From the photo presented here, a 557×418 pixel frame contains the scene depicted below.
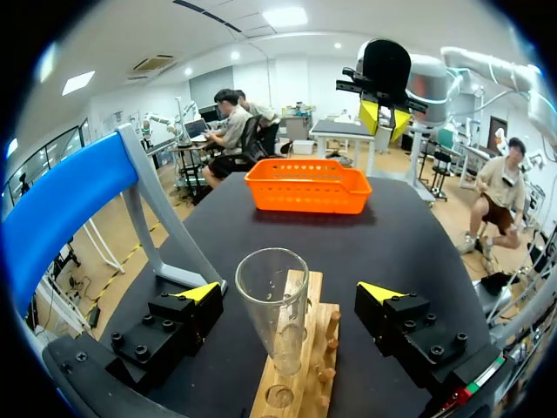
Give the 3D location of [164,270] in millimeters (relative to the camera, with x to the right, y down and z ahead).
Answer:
(-232, 100, 285)

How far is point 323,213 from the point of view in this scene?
43.7cm

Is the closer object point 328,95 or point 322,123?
point 322,123

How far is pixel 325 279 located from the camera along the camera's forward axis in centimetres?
28.4

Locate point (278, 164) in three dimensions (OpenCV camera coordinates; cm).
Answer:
(-2.4, -15.5, 51.8)

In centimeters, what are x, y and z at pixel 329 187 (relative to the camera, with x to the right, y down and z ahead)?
(9.0, -6.4, 38.3)

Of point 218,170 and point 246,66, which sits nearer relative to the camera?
point 218,170

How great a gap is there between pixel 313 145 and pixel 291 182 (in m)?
3.763

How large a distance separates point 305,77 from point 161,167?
4410 mm

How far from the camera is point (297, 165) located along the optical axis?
1.674ft

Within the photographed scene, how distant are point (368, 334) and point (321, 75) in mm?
5278

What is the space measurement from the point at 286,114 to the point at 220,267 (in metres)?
3.949

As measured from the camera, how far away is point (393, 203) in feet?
1.516

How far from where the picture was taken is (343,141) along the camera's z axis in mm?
3802

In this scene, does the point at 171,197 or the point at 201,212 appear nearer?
the point at 201,212

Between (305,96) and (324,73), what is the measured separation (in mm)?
844

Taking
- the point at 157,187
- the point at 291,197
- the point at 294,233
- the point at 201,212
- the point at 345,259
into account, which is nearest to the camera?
the point at 157,187

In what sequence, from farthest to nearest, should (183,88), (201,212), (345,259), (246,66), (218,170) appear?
(183,88) → (246,66) → (218,170) → (201,212) → (345,259)

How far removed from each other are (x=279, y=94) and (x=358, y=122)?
2.986m

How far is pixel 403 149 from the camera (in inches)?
161.74

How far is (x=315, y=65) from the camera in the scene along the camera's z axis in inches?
139.78

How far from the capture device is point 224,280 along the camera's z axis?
0.900 ft

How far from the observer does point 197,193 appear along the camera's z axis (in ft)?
7.160
